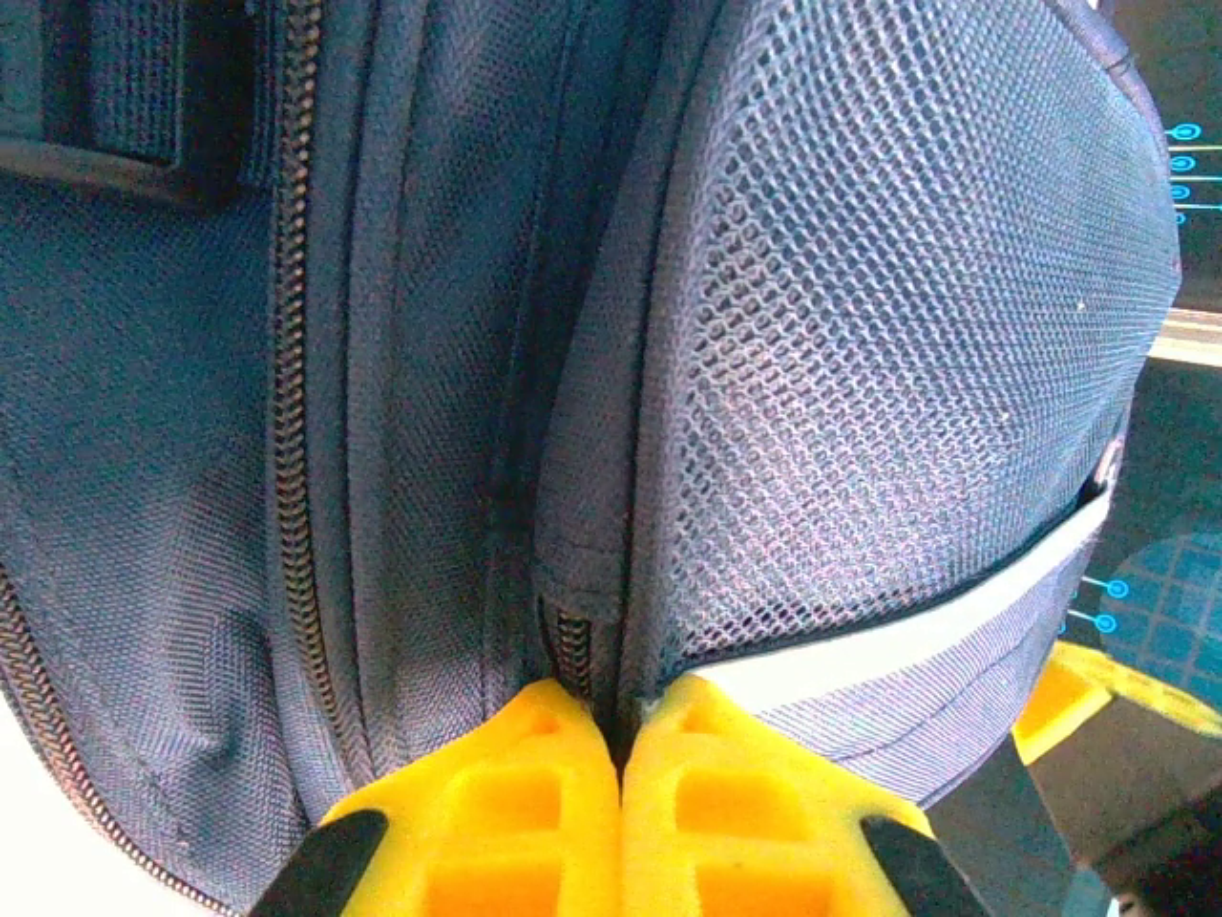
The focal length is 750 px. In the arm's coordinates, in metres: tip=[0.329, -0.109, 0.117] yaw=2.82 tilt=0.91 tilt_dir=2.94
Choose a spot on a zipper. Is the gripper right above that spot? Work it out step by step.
Zipper: pixel (291, 381)
Where the gripper would land: (492, 657)
Offset right in the image ≈ -0.015 m
Offset up in the image ≈ 0.041 m
Image right, in the arm's axes = (cos(yaw), sin(yaw)) = (cos(2.82), sin(2.82)) = (-0.949, 0.316)
Image up, in the arm's axes = (-sin(yaw), cos(yaw)) = (-0.316, -0.949)
Move = offset right × image right + offset up × image up = -0.015 × (-0.949, 0.316) + 0.041 × (-0.316, -0.949) = (0.001, -0.044) m
Goal = tip + move = (0.329, -0.109) + (0.001, -0.044) = (0.330, -0.153) m
Length of the move = √(0.001² + (-0.044)²) = 0.044 m
Lined up (within 0.02 m)? 0.044 ≥ 0.02, so no
